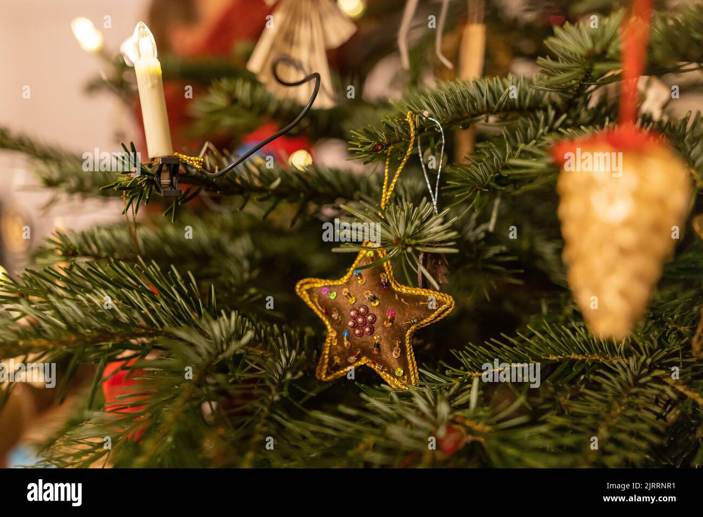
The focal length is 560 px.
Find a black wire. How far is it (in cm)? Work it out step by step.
Pixel: (289, 126)
Edges: (218, 176), (313, 72)
Span in pixels = sqrt((313 - 218)^2 + (176 - 72)^2) = 141 px
Actual span: about 7.7 cm
Depth = focal length * actual span / span in pixels = 560 * 7.7 / 141 = 30.6 cm
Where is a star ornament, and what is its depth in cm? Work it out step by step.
Pixel: (371, 320)
Edges: (295, 290), (440, 319)
Span in pixels = sqrt((440 - 295)^2 + (319 - 290)^2) = 148 px
Actual span: about 8.1 cm
Depth = focal length * actual span / span in pixels = 560 * 8.1 / 148 = 30.6 cm
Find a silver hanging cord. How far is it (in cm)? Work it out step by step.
Pixel: (424, 170)
Edges: (426, 112), (435, 213)
Span in pixels = sqrt((435 - 426)^2 + (213 - 112)^2) = 101 px
Actual span: about 5.9 cm
Depth = focal length * actual span / span in pixels = 560 * 5.9 / 101 = 32.7 cm
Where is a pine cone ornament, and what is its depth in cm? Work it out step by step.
Pixel: (618, 222)
Edges: (608, 336), (629, 127)
Span in pixels = sqrt((629 - 608)^2 + (336 - 127)^2) = 210 px
Actual span: about 10.7 cm
Depth = focal length * actual span / span in pixels = 560 * 10.7 / 210 = 28.5 cm
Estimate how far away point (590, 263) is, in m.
0.29
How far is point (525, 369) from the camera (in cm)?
27.7
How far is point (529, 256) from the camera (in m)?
0.39
